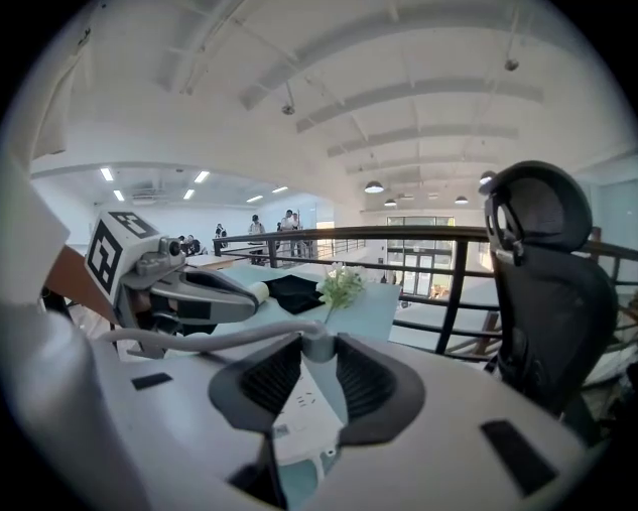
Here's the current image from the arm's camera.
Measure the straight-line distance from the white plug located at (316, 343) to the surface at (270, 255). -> 4.6 feet.
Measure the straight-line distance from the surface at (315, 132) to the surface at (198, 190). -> 14.4 feet.
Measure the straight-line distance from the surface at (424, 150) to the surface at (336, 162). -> 9.7 feet.
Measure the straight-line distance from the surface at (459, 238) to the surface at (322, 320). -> 2.5 feet.
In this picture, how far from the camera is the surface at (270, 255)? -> 4.7 feet.
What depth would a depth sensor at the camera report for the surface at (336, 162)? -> 15.9 feet.
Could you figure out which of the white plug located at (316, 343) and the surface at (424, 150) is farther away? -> The surface at (424, 150).
